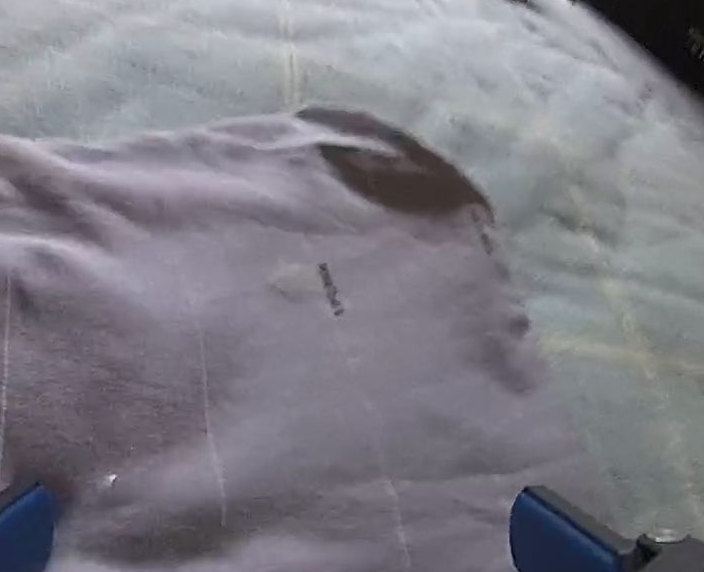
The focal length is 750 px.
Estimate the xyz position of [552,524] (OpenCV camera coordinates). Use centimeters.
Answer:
(3.6, 4.1, 12.4)

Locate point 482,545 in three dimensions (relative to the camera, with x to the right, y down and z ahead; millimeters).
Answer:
(37, 71, 197)

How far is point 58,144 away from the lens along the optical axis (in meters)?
0.22

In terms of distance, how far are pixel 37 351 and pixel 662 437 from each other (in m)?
0.23

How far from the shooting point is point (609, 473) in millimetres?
246

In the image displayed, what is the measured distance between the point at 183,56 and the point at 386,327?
0.523 feet

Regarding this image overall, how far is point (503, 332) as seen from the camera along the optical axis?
0.26 m

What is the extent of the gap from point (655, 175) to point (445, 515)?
34.1 cm

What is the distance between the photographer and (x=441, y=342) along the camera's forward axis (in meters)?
0.24

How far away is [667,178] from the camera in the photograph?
1.526 feet

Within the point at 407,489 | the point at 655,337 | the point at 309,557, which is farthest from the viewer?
the point at 655,337

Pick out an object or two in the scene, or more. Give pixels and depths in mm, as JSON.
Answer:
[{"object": "grey shirt", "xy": [12, 363], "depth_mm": 159}]

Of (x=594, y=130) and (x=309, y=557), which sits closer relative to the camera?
(x=309, y=557)

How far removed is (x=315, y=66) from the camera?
35.1 cm

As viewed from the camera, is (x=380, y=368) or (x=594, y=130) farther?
(x=594, y=130)

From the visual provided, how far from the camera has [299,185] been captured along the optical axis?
258mm

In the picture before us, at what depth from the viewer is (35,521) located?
12.5 cm

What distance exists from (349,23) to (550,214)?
0.16 meters
